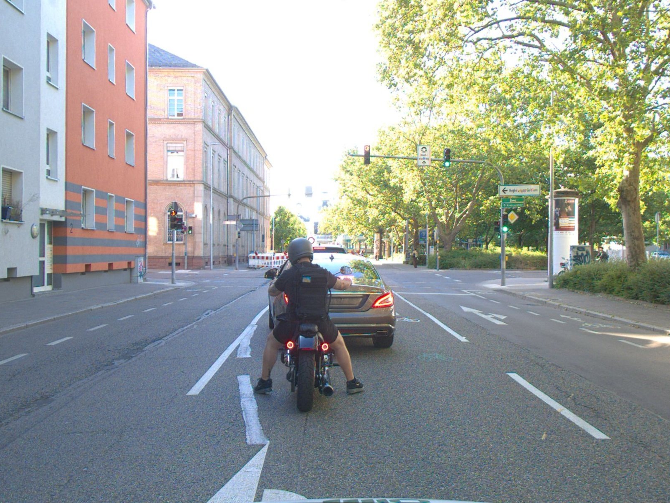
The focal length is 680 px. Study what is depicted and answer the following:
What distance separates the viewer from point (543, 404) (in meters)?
6.79

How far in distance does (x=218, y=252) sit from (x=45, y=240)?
3406 centimetres

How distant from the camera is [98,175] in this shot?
24790 millimetres

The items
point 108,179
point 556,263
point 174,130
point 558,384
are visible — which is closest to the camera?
point 558,384

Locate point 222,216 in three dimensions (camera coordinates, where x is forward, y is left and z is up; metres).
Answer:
(57.32, 9.52, 2.83)

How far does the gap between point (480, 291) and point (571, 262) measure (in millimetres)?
4037

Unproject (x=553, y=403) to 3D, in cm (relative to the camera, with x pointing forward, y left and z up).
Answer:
(696, -225, -148)

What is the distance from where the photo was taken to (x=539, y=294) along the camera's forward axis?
924 inches

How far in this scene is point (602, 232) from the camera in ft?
175

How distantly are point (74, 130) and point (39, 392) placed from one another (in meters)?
16.7

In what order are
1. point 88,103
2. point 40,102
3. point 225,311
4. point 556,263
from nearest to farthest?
point 225,311, point 40,102, point 88,103, point 556,263

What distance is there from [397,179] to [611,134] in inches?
1641

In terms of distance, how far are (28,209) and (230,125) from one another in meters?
42.7

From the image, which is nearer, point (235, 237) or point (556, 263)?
point (556, 263)

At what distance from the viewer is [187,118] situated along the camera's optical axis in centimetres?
4821

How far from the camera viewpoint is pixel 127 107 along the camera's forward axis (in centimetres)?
2827

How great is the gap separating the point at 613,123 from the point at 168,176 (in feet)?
113

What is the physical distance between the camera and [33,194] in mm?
19332

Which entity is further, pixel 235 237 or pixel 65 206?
pixel 235 237

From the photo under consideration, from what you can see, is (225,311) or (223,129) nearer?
(225,311)

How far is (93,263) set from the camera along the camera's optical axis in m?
24.3

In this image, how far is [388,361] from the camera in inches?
367

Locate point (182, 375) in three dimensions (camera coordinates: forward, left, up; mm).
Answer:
(8435, 1900, -1465)
